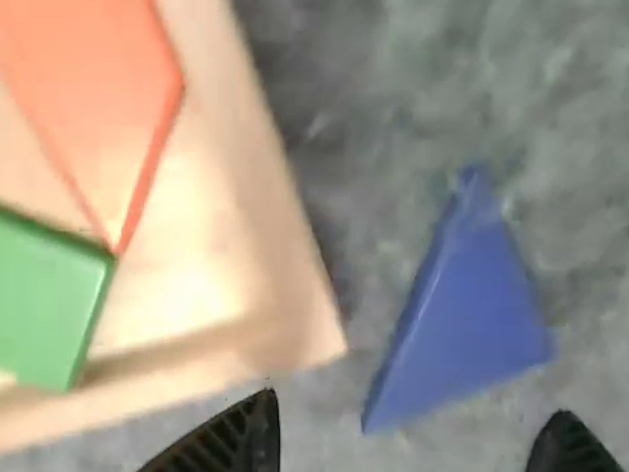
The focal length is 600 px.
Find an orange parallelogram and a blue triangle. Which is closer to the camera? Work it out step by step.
Orange parallelogram: at (87, 65), depth ≈ 9.9 cm
Blue triangle: at (472, 329), depth ≈ 13.7 cm
Comparison: 9.9 < 13.7
Answer: orange parallelogram
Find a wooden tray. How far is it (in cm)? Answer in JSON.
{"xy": [222, 302], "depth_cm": 13.5}
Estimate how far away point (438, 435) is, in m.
0.161
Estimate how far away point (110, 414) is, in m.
0.145
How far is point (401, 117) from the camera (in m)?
0.112
